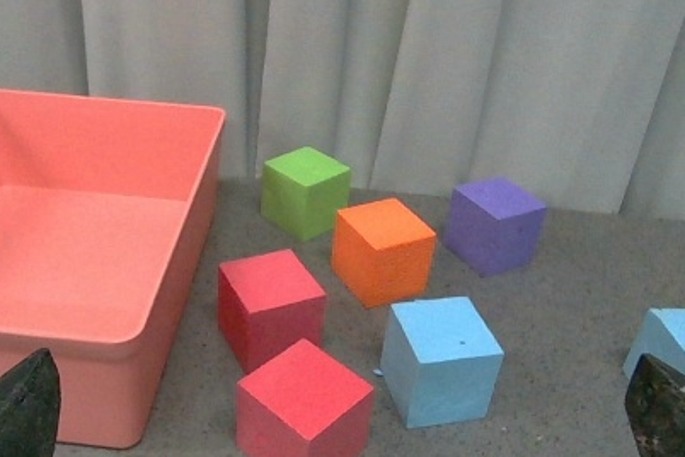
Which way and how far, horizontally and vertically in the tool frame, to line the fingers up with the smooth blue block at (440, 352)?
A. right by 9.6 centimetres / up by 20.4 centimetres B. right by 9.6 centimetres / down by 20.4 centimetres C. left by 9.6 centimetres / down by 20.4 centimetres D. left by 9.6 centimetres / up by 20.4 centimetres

B

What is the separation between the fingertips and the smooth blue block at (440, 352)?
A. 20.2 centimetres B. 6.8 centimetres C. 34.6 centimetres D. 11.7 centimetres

C

